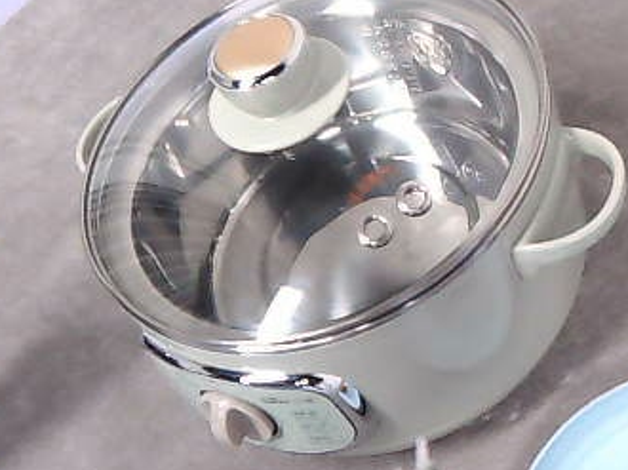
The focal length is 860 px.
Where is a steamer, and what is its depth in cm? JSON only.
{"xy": [347, 196], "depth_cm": 52.7}
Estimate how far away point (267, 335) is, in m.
0.370
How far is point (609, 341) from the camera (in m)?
0.472
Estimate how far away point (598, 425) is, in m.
0.428
